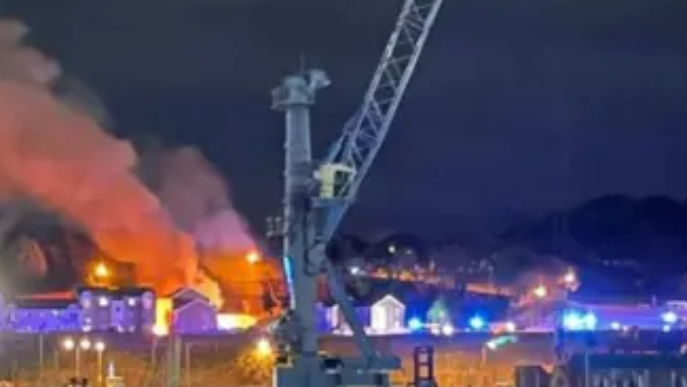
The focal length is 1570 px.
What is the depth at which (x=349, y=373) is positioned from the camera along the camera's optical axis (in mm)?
64961

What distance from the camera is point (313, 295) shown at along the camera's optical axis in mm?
65995

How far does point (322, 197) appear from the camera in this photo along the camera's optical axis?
213 ft

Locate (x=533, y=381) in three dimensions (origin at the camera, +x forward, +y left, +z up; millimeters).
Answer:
(80322, -9579, -9504)

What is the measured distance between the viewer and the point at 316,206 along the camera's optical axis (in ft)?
214

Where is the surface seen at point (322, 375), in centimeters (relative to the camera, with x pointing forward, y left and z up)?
(6482, 87, -748)

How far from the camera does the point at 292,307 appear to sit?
6562cm

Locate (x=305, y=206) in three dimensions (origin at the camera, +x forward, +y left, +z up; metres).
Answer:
(65.30, 1.58, -0.53)

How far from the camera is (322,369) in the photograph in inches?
2562

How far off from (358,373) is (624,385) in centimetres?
1897

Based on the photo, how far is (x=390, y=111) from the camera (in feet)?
225

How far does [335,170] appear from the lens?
216ft

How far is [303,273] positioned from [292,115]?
22.2 ft

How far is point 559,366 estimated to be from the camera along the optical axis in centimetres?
7915
